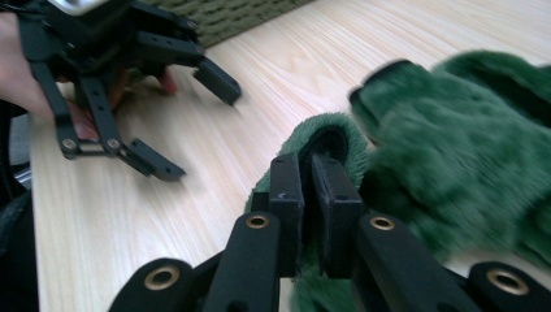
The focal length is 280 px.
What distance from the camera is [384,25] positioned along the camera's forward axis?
28.7 centimetres

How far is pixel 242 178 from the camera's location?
20.3 cm

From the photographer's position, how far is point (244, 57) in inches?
11.32

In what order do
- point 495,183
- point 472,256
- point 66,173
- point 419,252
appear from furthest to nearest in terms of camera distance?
1. point 66,173
2. point 472,256
3. point 495,183
4. point 419,252

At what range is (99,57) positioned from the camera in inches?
7.16

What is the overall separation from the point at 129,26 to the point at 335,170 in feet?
0.616

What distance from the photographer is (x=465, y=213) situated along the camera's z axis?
0.126 m

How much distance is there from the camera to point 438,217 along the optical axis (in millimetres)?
130

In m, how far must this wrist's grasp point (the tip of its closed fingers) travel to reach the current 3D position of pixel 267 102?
0.145

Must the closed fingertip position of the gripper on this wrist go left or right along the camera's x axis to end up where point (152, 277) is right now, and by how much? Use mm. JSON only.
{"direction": "left", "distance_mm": 32}

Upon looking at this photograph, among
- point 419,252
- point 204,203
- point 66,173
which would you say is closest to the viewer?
point 419,252

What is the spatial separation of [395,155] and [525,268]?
0.306 ft

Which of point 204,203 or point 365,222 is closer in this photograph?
point 365,222

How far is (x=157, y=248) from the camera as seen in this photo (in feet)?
0.595

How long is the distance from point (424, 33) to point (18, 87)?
1.077ft

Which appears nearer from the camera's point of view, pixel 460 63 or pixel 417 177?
pixel 417 177

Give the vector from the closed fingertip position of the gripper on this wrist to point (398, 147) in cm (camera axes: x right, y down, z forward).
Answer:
(5.1, -1.1, 2.4)

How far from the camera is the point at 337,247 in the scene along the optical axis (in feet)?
0.236

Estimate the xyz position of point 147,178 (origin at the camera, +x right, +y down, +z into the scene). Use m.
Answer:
(-0.098, 0.018, 0.215)

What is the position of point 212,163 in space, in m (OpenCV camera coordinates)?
(-0.048, 0.006, 0.216)

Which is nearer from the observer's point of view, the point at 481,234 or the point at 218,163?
the point at 481,234

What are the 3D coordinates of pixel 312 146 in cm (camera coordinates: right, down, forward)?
(1.3, -0.3, 9.9)

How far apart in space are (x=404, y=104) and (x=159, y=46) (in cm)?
17.4

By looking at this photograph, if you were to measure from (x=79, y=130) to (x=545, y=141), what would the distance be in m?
0.248

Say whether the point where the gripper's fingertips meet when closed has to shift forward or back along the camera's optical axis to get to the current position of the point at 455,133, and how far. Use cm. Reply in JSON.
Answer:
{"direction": "forward", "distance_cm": 2.1}

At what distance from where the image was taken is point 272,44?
294 mm
